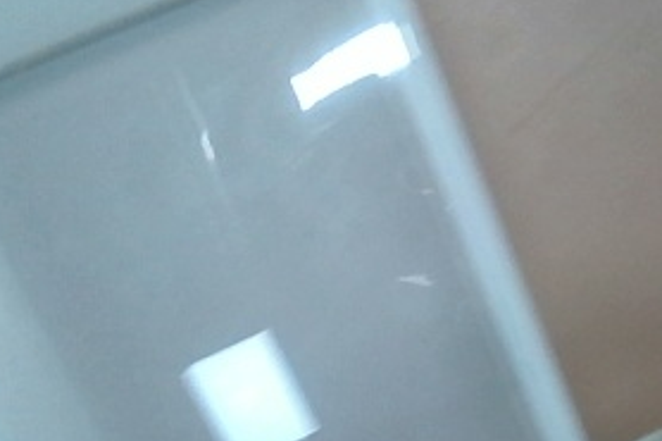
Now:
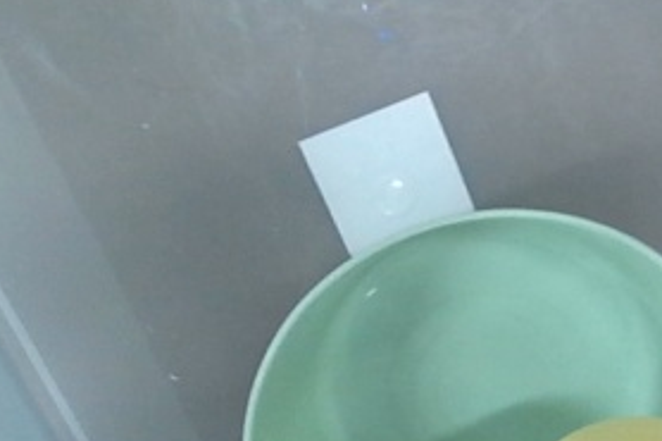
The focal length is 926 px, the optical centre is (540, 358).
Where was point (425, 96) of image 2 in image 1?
[262, 336]
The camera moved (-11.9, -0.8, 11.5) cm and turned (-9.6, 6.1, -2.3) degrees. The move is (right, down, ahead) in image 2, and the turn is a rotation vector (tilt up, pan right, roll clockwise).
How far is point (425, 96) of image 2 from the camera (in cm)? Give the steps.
Match in image 1: (262, 336)
Lens distortion: small
With the camera's turn undone = (262, 336) rotated by (9.6, -6.1, 2.3) degrees = (148, 161)
Shift in x = 148 - 425 = -277 px
Pixels from centre = 148 - 540 = -392 px
Depth = (focal length * move right - pixels from centre * move ahead) / shift = (926 * (-11.9) - (-392) * 11.5) / (-277) = (-11019.4 - (-4508)) / (-277) = -6511.4 / (-277) = 23.5 cm
